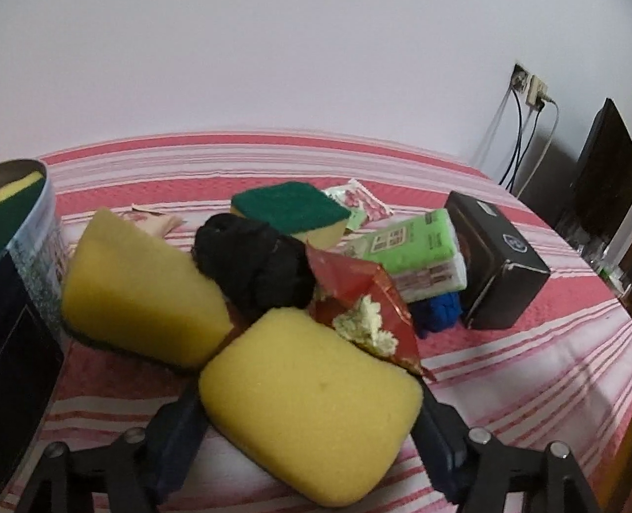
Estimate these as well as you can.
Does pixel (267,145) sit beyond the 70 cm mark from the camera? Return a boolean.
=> False
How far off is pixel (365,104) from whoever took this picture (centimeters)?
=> 53.5 cm
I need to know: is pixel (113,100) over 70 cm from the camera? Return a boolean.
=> False
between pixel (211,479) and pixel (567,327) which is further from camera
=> Pixel (567,327)
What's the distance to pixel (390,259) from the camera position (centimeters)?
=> 14.2 cm
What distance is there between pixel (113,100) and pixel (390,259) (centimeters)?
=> 49.7 cm
